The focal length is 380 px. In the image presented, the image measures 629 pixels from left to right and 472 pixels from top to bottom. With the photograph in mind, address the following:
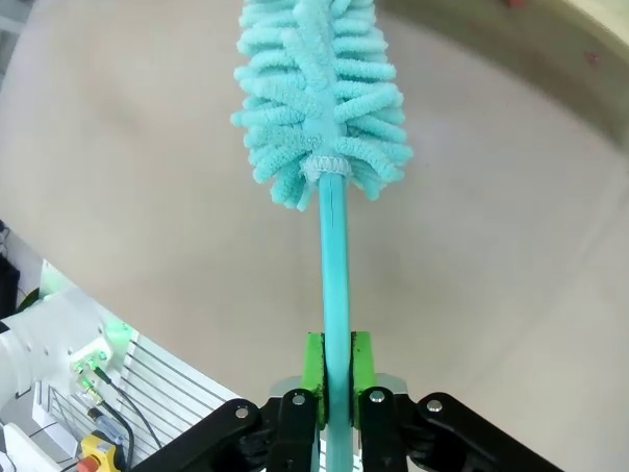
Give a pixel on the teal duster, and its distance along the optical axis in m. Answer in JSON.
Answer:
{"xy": [322, 112], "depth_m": 0.124}

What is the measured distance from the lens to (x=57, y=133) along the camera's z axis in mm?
382

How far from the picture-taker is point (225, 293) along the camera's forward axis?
0.363m

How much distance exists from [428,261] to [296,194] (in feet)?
0.719

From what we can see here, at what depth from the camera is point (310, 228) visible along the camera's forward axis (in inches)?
13.33

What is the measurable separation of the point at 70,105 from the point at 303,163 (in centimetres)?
40.8

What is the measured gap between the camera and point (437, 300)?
32.5 cm

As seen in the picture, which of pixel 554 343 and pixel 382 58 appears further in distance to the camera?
pixel 554 343

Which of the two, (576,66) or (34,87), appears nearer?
(576,66)

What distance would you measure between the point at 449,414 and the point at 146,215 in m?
0.359

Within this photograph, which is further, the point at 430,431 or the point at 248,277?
the point at 248,277

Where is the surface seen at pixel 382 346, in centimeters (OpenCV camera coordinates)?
(6.5, 10.4, 34.0)

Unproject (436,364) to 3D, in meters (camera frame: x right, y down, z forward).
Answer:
(0.118, 0.122, 0.332)

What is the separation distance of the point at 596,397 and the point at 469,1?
0.430m

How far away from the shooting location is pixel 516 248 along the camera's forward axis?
305 millimetres

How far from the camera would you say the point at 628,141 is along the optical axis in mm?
266

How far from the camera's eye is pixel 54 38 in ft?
1.207

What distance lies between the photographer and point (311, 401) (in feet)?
0.330
